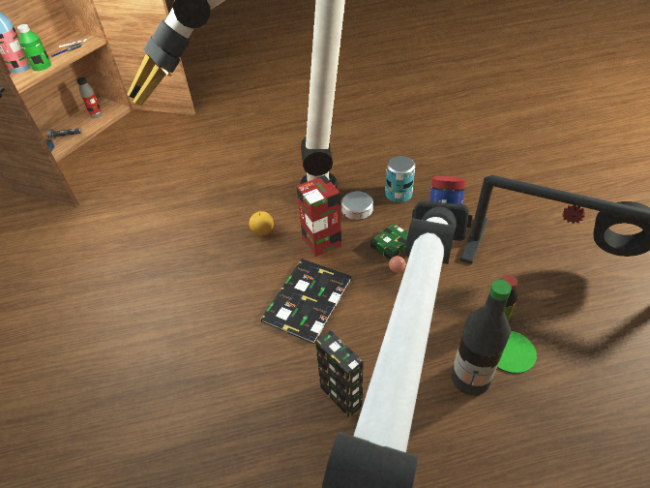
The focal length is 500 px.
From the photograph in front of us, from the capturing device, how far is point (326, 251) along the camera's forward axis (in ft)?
4.252

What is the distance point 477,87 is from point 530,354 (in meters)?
1.057

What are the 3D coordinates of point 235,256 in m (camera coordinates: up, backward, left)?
(-0.032, -1.304, 0.234)

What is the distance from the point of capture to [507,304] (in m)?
1.059

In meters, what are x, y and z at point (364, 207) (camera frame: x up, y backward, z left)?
(0.097, -1.355, -0.104)

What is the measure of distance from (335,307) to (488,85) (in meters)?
1.077

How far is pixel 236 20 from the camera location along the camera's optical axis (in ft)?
7.508

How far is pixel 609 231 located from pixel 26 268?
1444 mm

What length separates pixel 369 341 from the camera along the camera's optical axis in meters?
1.116

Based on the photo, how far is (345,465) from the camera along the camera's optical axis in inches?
15.15

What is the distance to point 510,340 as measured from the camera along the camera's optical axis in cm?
110.0

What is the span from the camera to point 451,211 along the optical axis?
87.8 cm

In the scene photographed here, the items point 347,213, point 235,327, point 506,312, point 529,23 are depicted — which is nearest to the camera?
point 506,312

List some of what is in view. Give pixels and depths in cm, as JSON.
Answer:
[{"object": "box", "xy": [390, 241], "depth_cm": 127.6}, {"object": "can", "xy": [357, 205], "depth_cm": 136.1}, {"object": "gear", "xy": [574, 214], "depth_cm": 111.0}]

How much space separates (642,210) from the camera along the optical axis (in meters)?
1.053

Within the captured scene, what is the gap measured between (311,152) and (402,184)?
258 mm

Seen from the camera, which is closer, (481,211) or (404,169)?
(481,211)
